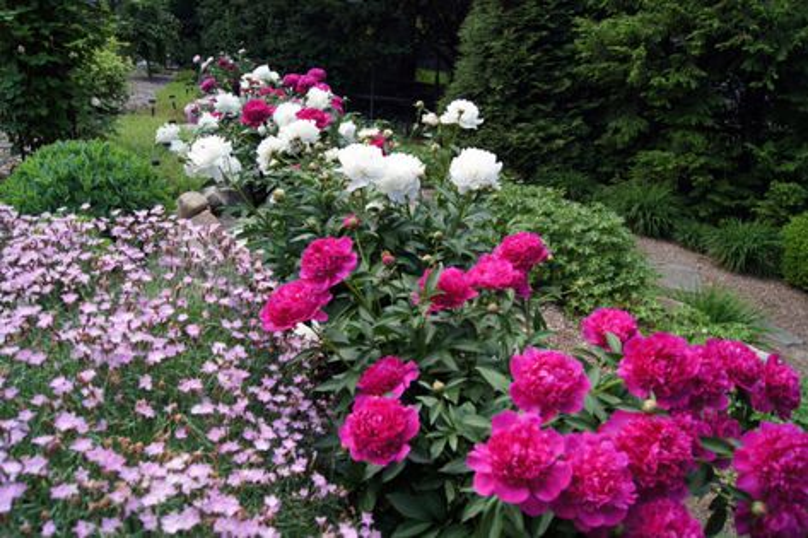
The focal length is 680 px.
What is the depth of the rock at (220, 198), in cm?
538.7
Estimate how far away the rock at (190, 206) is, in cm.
508.2
